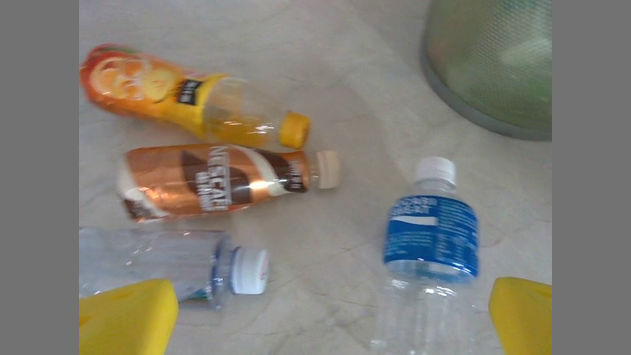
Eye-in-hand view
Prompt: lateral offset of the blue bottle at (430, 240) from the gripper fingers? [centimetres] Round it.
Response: 6 cm right.

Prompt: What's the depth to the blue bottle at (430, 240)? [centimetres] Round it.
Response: Estimated at 20 cm.

